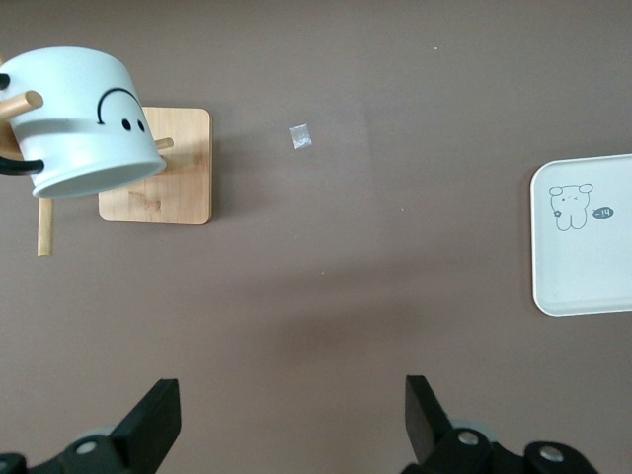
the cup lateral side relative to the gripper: Left
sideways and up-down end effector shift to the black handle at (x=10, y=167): 0.176 m left; 0.101 m up
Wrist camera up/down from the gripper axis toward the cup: Up
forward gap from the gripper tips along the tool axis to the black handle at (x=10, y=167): 0.074 m
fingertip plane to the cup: 0.091 m
